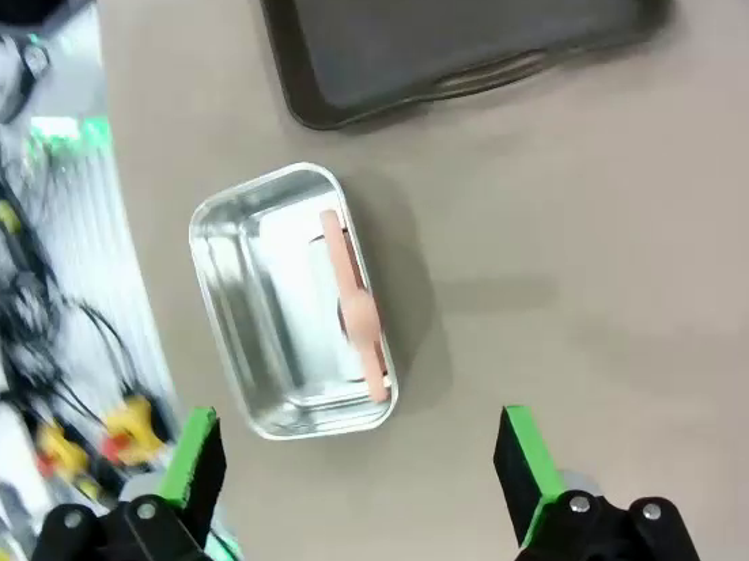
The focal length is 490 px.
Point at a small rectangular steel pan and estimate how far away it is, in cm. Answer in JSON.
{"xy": [290, 300], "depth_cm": 40.0}
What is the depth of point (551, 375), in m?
0.341
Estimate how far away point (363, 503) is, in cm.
40.5
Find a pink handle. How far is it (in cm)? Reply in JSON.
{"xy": [358, 309], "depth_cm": 31.5}
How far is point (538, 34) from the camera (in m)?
0.302
